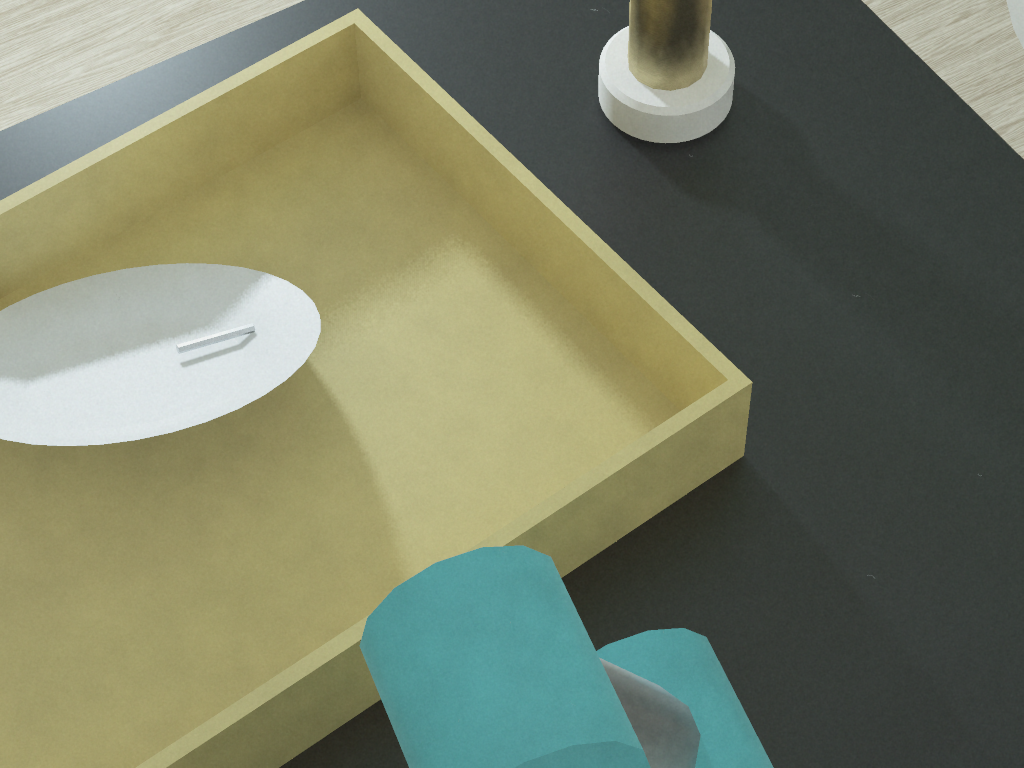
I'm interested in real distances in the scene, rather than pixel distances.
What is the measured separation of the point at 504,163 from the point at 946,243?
29.9 centimetres

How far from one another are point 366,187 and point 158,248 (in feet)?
0.475

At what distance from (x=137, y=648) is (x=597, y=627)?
10.54 inches

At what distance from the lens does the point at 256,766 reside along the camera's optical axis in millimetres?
1301

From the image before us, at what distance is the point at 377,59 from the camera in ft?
5.143

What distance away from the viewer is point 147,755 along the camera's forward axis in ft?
4.337

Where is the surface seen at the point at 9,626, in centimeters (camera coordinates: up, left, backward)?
(-14.2, 29.4, -137.4)

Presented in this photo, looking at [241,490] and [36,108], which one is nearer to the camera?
[241,490]

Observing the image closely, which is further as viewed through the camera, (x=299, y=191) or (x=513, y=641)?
(x=299, y=191)

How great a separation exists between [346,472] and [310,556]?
64 mm

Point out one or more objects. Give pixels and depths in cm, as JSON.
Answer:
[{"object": "plate", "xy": [129, 358], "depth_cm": 146.0}]

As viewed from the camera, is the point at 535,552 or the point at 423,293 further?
the point at 423,293

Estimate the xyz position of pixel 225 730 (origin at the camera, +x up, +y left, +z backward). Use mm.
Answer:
(-185, 153, -1252)

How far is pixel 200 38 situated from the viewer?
8.726 feet

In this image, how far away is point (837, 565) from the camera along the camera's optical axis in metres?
1.396

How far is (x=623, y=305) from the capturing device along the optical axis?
4.761ft

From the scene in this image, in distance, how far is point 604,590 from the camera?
1.387 metres

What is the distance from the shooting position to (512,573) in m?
1.044
